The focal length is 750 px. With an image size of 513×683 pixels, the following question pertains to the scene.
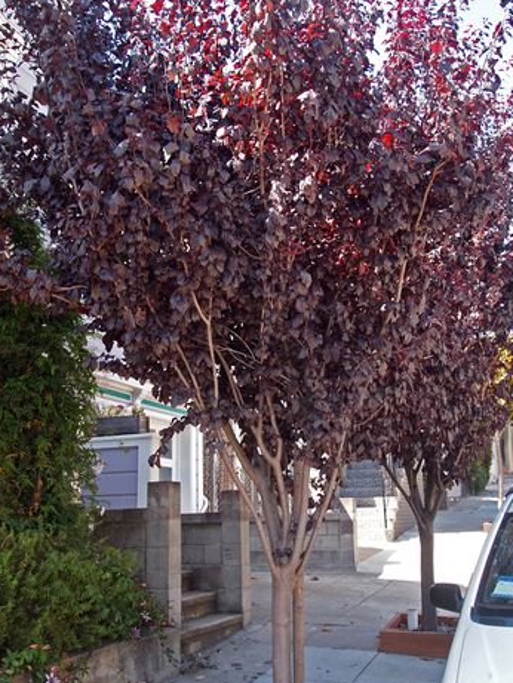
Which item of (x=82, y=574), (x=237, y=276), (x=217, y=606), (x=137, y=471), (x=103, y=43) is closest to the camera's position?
(x=237, y=276)

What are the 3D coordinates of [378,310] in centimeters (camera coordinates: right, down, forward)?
(64, -16, 390)

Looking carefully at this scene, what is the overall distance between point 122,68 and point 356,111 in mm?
1316

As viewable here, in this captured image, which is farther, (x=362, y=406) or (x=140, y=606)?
(x=140, y=606)

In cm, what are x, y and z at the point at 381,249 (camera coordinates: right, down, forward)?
(63, -46, 377)

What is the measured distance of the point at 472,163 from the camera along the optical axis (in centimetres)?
365

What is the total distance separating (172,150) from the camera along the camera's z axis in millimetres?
3340

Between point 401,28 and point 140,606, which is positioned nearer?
point 401,28

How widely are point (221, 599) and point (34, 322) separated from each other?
4.05 meters

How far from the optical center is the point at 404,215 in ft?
12.0

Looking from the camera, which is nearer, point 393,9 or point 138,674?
point 393,9

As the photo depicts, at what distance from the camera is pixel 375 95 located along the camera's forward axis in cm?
380

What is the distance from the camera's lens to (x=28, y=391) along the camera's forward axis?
5508 mm

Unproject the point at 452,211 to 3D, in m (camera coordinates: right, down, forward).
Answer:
(0.98, -0.65, 3.74)

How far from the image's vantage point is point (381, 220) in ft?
12.1

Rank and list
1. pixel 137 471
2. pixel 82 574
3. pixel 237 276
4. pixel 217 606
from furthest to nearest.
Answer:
pixel 137 471 → pixel 217 606 → pixel 82 574 → pixel 237 276

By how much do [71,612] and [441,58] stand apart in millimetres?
4149

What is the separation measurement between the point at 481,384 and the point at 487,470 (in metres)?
23.1

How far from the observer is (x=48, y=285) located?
377 centimetres

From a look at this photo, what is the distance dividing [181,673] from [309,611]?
3.04 meters

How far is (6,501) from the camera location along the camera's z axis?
5.26 meters

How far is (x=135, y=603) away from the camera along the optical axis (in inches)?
239

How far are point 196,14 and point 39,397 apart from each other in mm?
2967
